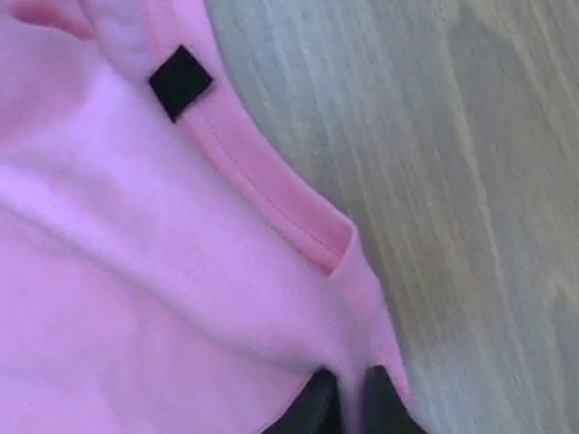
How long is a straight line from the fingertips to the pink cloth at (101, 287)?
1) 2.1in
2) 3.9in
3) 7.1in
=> 2
